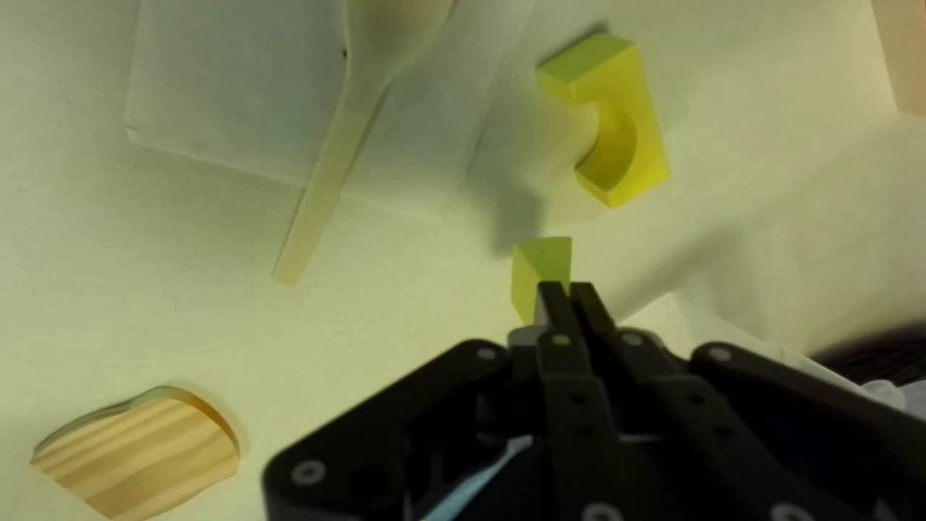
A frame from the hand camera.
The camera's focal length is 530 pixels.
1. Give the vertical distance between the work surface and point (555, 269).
Its height is 0.066 meters.
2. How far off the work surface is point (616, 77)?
Its height is 0.029 meters.
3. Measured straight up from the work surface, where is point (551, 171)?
Its height is 0.000 meters.
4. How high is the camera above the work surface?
It's 0.206 meters up.
